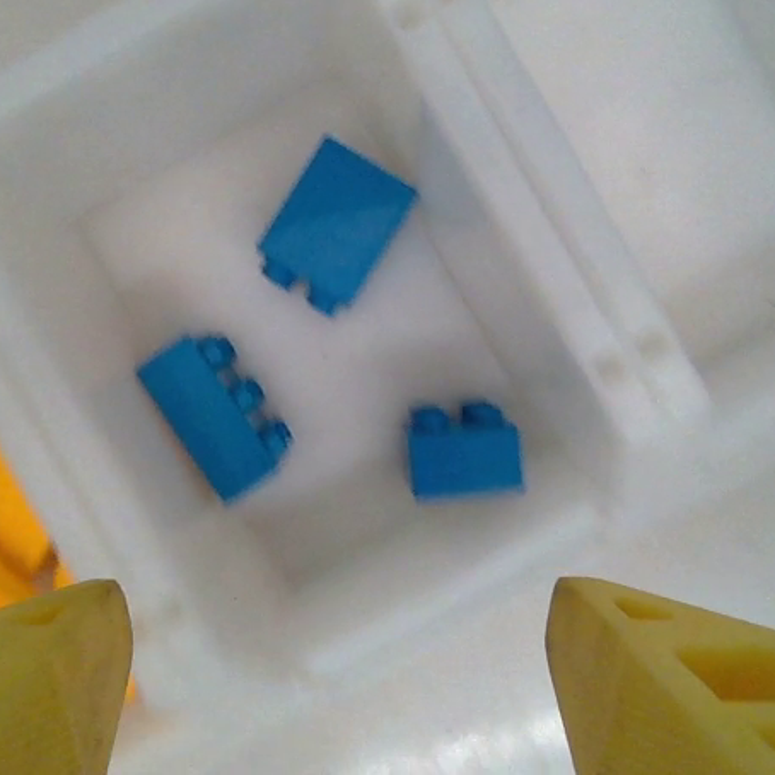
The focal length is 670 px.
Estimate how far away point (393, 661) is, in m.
0.19
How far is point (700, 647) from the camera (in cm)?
7.0
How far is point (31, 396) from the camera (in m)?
0.15
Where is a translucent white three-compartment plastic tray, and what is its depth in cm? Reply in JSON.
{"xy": [630, 135], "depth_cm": 21.6}
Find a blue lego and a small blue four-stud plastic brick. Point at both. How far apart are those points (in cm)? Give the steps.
Blue lego: pixel (347, 207), depth: about 18.7 cm
Small blue four-stud plastic brick: pixel (465, 458), depth: about 18.9 cm
Difference in the image plane: about 7.8 cm
Depth difference = 18.9 - 18.7 = 0.2 cm
Total distance = sqrt(difference in the image plane^2 + depth difference^2) = sqrt(7.8^2 + 0.2^2) = 7.8 cm
